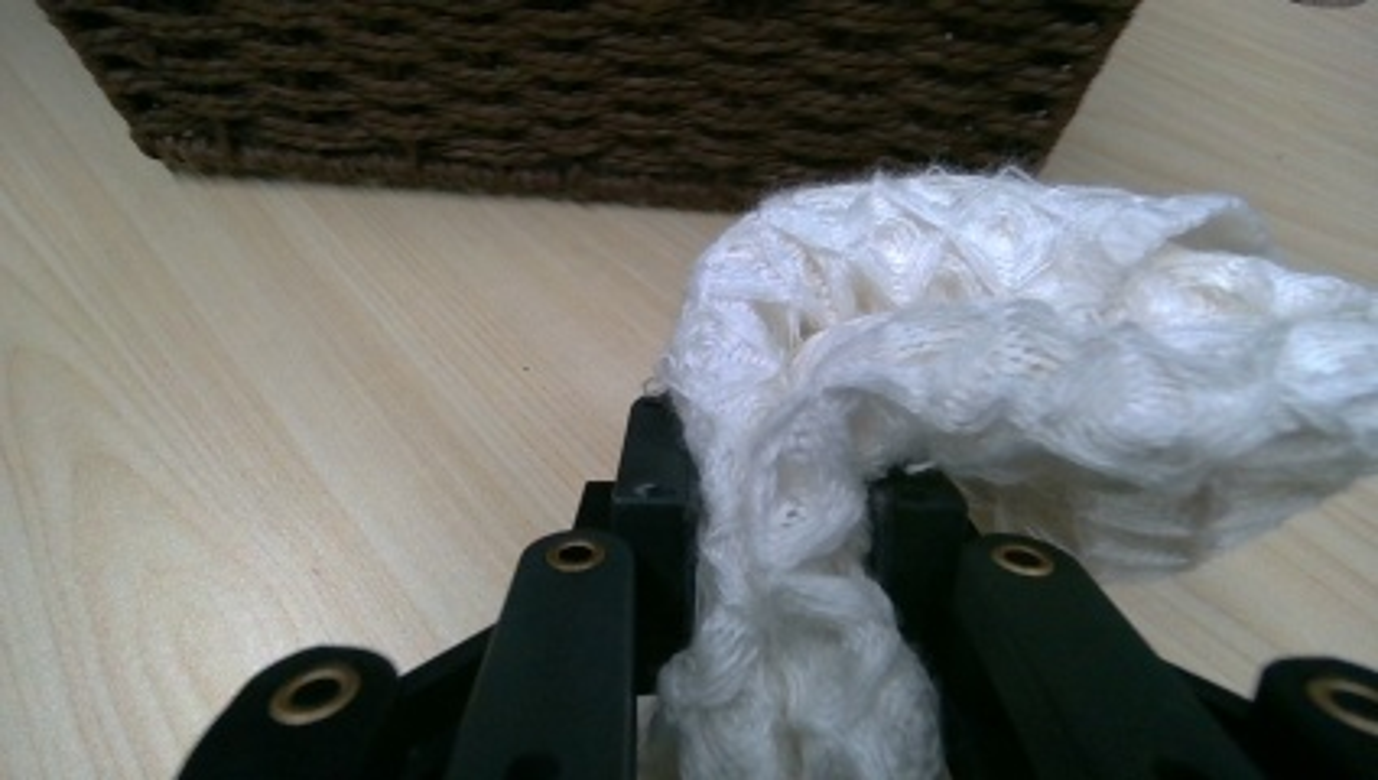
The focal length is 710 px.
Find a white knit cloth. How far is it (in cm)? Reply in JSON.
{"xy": [1005, 329], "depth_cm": 7.5}
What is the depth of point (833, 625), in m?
0.074
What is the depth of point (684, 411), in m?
0.087
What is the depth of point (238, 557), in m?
0.150
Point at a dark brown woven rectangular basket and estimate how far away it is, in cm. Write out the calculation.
Pixel: (690, 105)
Edges: (115, 104), (1074, 104)
Span in the image = 1074 - 115 = 959 px
Real span ≈ 25.7 cm
Depth = focal length × real span / span in the image = 710 × 25.7 / 959 = 19.0 cm
